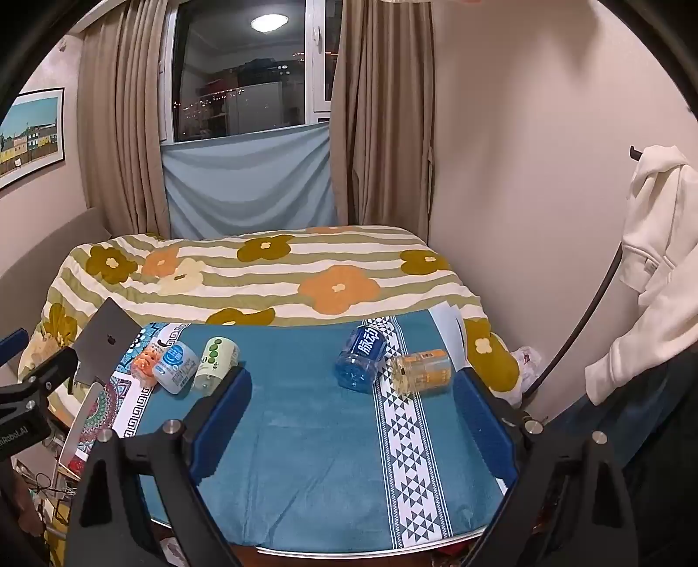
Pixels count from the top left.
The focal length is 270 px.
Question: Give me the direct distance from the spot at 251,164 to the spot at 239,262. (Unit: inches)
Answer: That's roughly 28.1 inches.

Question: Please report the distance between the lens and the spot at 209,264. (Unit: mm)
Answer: It's about 1078 millimeters away.

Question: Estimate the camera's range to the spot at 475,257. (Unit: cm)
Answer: Around 108.7 centimeters.

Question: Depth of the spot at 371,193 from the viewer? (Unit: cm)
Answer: The camera is 146.6 centimeters from the spot at 371,193.

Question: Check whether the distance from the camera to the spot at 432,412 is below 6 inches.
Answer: No

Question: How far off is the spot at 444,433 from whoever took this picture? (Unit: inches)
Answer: Roughly 13.0 inches.

